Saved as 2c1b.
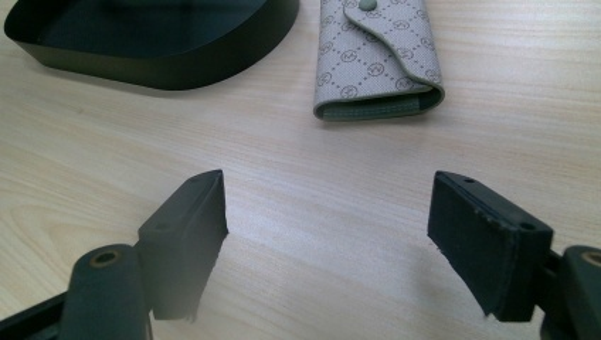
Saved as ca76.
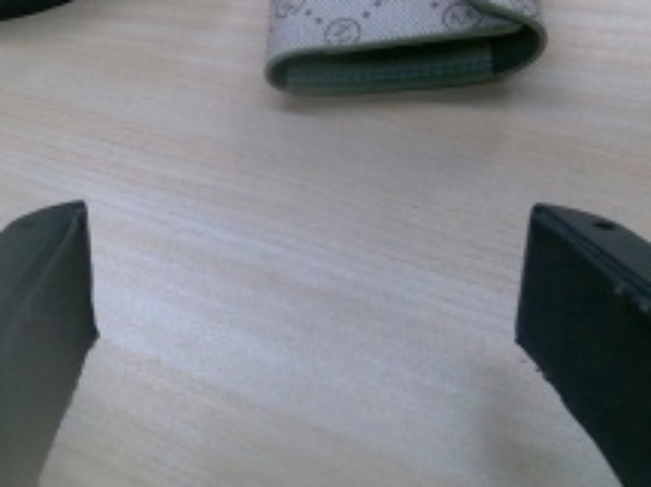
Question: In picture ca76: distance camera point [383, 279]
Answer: Approximately 147 mm

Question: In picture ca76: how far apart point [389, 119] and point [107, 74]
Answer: Approximately 82 mm

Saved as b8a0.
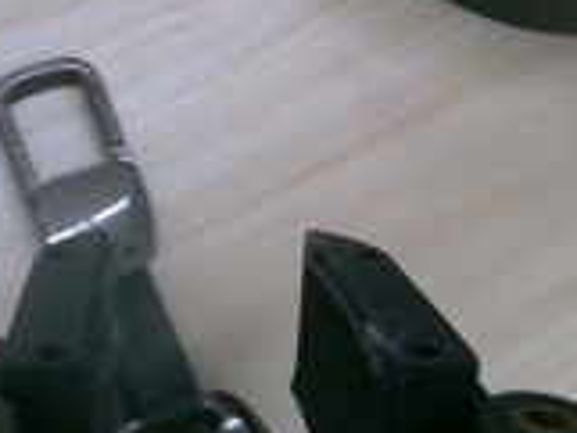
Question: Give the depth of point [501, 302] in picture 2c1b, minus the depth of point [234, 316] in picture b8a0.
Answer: -80 mm

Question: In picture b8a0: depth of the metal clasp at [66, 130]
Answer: Approximately 142 mm

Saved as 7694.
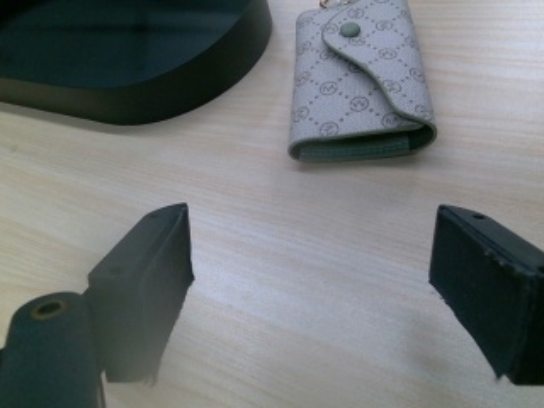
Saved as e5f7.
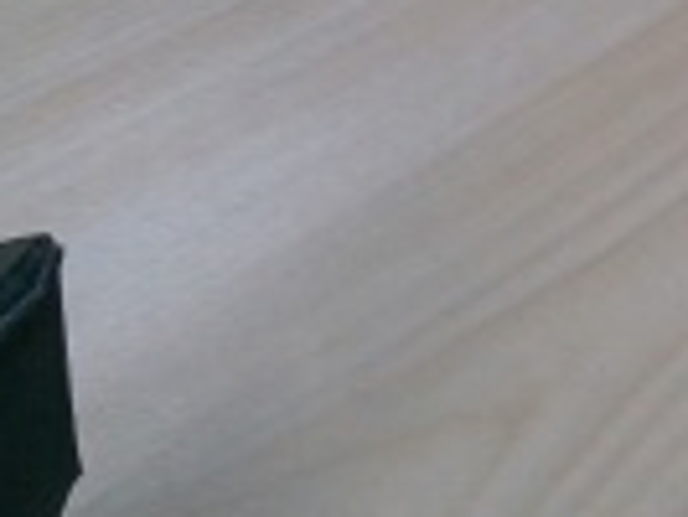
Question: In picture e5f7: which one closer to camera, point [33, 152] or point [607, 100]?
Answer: Point [33, 152]

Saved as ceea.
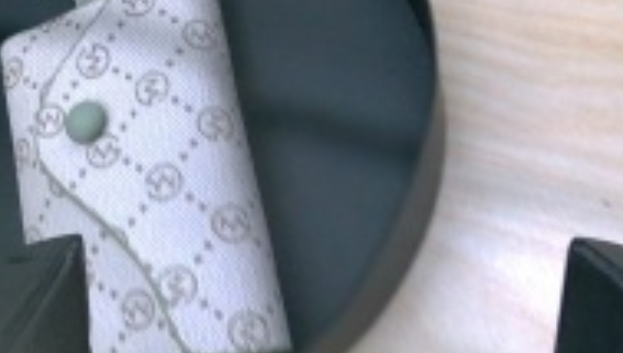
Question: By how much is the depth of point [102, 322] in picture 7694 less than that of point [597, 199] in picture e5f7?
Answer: 111 mm

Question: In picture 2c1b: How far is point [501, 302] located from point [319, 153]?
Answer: Approximately 108 mm

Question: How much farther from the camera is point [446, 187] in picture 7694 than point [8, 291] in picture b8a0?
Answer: 23 mm

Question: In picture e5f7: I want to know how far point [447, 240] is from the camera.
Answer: Approximately 168 mm

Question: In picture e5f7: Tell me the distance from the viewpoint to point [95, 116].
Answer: Approximately 161 mm

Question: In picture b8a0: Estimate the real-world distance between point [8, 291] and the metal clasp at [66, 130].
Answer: Approximately 32 mm

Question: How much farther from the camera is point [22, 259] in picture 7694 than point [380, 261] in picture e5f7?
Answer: 26 mm

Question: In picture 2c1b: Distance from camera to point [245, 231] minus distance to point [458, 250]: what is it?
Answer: Approximately 66 mm

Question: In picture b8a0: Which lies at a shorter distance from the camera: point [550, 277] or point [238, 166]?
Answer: Point [238, 166]

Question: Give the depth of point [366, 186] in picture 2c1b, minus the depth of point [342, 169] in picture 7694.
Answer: -25 mm

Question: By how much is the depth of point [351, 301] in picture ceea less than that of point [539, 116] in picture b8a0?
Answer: 43 mm

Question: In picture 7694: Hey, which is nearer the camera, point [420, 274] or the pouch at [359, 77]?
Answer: Point [420, 274]

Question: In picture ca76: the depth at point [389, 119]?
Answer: Approximately 165 mm

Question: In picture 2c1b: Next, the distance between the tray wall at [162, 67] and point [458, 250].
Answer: Approximately 200 mm

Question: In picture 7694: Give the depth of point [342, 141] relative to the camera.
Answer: Approximately 172 mm

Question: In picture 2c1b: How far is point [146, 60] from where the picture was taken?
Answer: Approximately 199 mm

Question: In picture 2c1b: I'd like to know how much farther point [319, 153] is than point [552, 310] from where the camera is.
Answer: Approximately 101 mm

